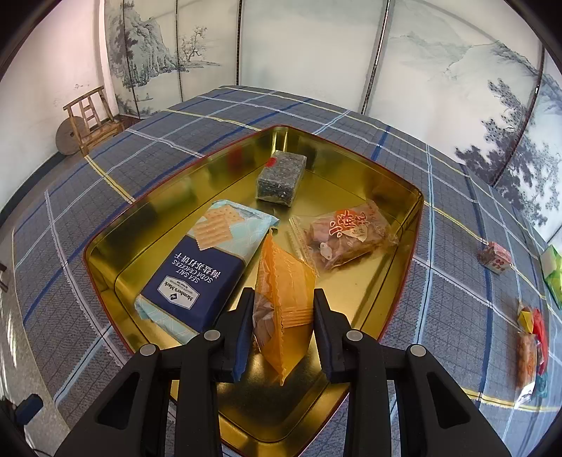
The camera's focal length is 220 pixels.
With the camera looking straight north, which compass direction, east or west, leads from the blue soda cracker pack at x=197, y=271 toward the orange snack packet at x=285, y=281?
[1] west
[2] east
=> [2]
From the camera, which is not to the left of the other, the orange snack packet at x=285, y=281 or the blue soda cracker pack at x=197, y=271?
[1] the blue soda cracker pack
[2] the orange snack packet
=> [2]
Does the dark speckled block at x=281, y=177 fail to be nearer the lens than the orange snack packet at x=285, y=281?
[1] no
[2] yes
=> [2]
